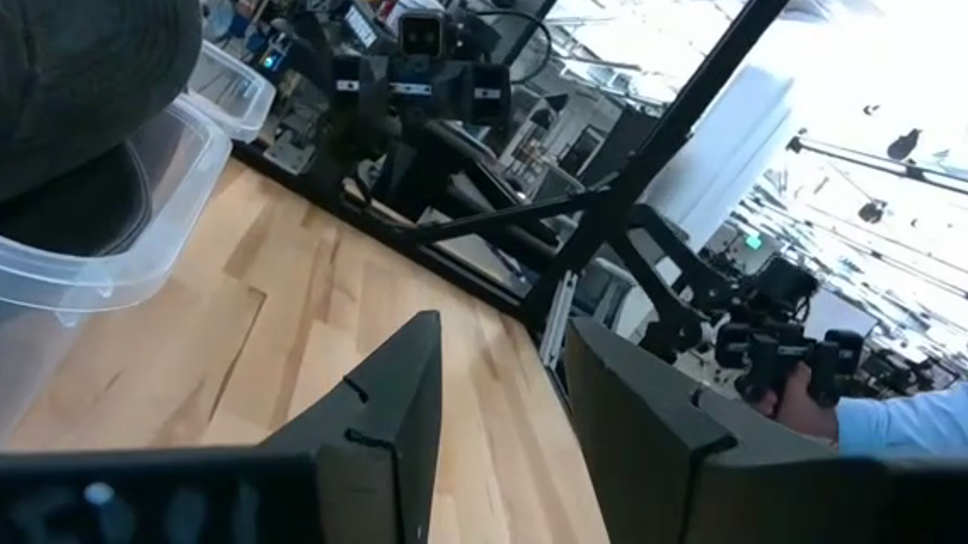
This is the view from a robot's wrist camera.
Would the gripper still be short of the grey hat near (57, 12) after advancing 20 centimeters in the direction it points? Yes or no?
No
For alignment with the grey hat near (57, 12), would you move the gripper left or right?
Left
